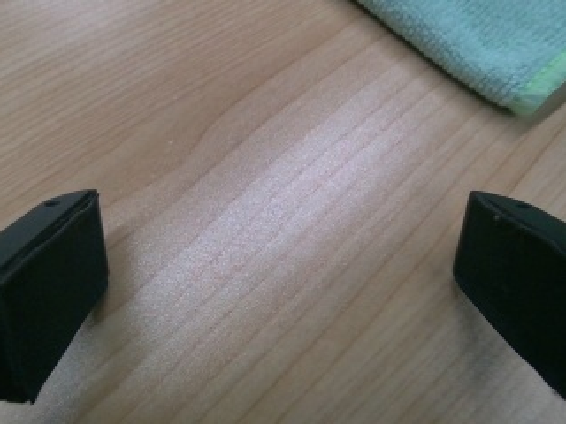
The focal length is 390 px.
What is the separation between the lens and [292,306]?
9.7 centimetres

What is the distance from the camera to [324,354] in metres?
0.094

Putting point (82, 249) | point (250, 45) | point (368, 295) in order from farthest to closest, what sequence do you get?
point (250, 45), point (368, 295), point (82, 249)

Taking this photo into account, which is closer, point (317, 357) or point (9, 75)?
point (317, 357)

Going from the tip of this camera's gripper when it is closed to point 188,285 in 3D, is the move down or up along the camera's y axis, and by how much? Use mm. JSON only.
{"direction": "down", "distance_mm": 23}

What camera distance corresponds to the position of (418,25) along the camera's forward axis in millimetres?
132

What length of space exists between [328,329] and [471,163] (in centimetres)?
6.7

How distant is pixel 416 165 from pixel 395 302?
0.138ft

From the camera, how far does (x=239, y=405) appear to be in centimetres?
8.8

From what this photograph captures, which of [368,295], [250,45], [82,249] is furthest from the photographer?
[250,45]

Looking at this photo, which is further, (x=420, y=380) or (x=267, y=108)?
(x=267, y=108)

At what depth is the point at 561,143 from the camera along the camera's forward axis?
125 mm

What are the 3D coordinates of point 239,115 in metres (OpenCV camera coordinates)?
(-0.013, -0.030, 0.118)

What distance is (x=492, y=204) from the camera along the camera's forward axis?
0.272 ft

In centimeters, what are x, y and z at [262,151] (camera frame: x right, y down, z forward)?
(-0.6, -1.8, 11.4)

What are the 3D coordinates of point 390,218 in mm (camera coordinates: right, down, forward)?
(30, 2, 109)

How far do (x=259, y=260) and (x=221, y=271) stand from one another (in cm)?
1.0

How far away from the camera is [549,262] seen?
6.8 centimetres

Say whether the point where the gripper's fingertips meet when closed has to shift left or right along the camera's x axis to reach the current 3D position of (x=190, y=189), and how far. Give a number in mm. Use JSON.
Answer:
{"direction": "left", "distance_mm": 23}

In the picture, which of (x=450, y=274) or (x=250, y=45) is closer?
(x=450, y=274)

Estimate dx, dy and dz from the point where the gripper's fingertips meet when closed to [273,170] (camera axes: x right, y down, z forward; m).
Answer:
(0.000, -0.007, 0.004)

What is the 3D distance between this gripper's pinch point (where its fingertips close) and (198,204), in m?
0.021

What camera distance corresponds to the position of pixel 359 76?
12.8 centimetres

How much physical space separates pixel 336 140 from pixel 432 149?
2.9 centimetres

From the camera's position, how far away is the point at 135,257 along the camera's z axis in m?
0.098
